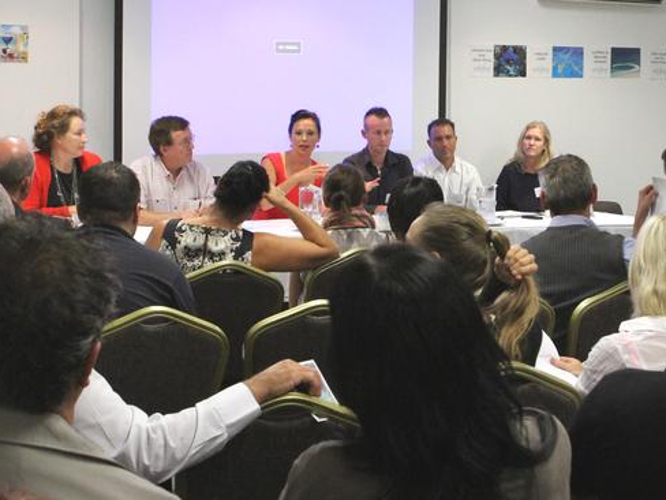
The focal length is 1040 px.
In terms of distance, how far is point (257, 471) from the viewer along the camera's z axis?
2029 mm

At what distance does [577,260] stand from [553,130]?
197 inches

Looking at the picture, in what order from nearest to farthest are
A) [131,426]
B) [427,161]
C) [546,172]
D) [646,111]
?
[131,426] → [546,172] → [427,161] → [646,111]

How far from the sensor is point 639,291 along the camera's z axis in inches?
108

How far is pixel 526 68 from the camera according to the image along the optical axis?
27.6 ft

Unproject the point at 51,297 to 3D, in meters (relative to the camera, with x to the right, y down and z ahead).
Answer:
(-0.36, 0.06, 1.31)

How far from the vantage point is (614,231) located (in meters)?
5.90

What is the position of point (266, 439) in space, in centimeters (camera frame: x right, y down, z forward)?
(-13, 36, 200)

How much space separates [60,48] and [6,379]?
6.13 m

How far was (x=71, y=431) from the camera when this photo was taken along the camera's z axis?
1.29 metres

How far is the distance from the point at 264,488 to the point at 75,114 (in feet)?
13.7

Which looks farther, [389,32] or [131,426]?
[389,32]

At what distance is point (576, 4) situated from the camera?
8503mm

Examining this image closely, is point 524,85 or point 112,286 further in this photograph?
point 524,85

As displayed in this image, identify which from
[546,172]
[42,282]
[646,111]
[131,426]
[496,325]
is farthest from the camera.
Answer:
[646,111]

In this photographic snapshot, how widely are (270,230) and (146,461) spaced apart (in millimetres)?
3562

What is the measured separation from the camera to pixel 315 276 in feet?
12.7

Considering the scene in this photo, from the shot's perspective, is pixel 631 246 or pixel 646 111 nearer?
pixel 631 246

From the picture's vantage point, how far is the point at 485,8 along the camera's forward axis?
324 inches

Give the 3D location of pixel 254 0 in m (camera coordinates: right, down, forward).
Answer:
(-0.57, -1.81, 7.58)

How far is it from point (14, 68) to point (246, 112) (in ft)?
5.47

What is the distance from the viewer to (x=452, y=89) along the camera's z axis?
26.9 feet

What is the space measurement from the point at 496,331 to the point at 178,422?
95cm
